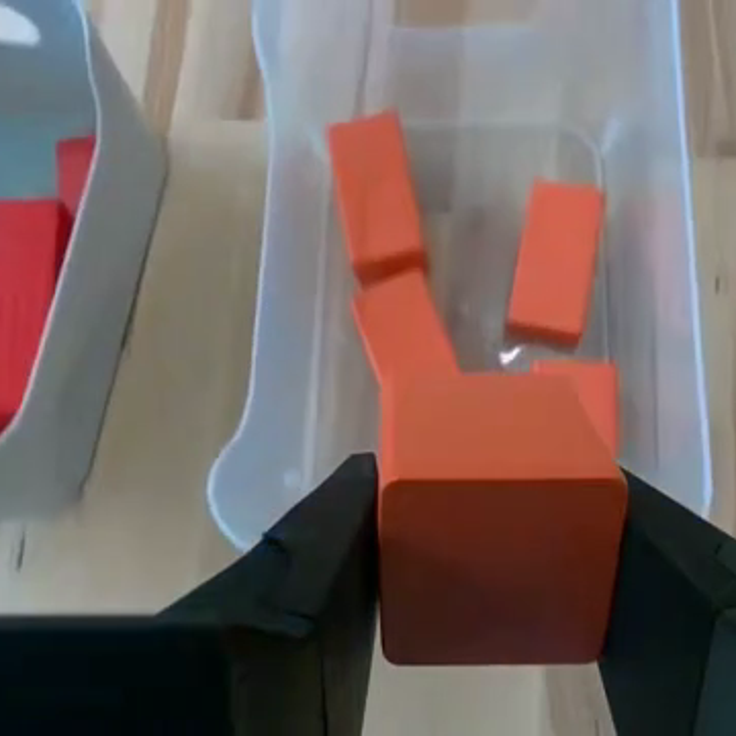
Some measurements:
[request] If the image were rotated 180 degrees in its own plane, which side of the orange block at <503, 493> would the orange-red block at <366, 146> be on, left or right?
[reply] Right
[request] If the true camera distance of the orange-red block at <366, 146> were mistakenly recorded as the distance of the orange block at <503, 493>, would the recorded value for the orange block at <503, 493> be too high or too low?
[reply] Too high
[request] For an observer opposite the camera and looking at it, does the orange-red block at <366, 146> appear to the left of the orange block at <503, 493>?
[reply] No
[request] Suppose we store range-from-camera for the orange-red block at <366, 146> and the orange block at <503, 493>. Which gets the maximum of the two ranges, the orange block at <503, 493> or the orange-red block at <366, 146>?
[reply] The orange-red block
